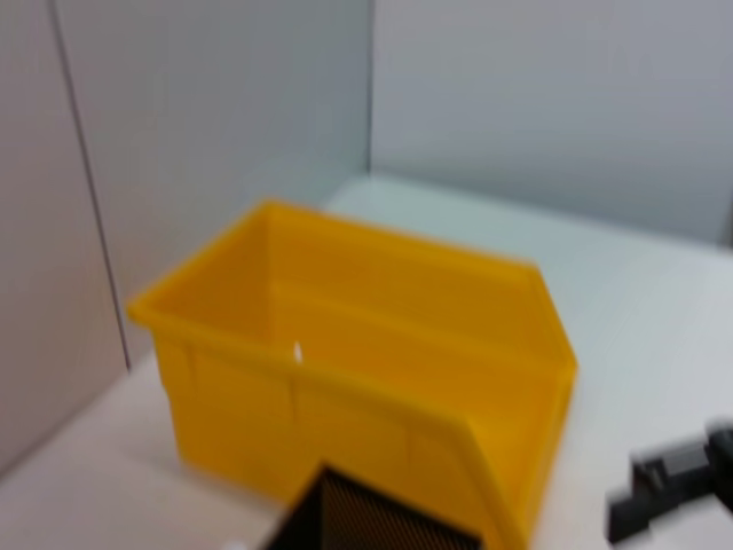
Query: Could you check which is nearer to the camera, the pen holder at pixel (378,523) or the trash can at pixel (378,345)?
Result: pen holder
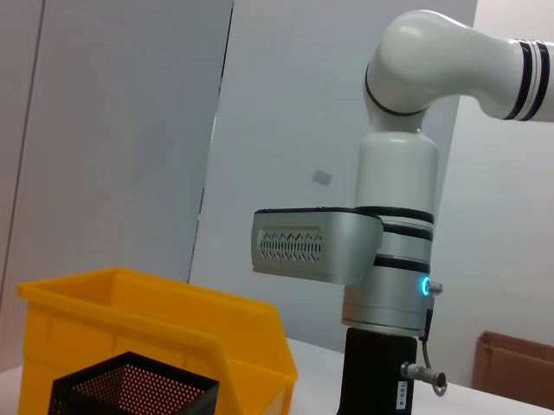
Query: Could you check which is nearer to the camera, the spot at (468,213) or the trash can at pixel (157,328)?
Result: trash can at pixel (157,328)
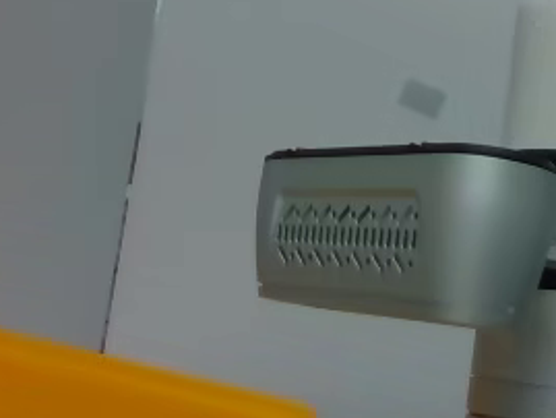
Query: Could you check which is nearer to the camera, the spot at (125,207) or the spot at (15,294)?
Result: spot at (15,294)
